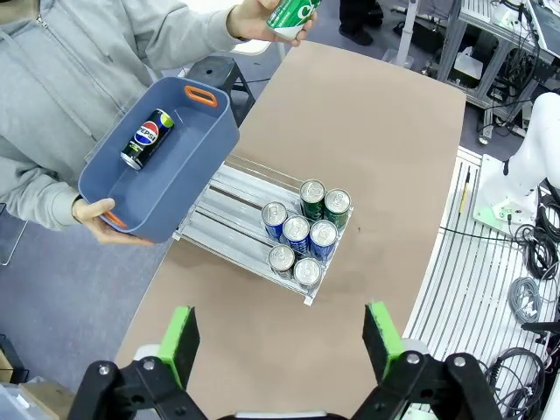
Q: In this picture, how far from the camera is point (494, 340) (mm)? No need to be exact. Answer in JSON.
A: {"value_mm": 702}
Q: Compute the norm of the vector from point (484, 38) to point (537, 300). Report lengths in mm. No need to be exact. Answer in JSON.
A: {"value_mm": 1790}
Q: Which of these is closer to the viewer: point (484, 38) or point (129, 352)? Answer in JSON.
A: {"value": "point (129, 352)"}
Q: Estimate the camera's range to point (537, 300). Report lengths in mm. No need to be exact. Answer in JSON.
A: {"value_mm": 700}
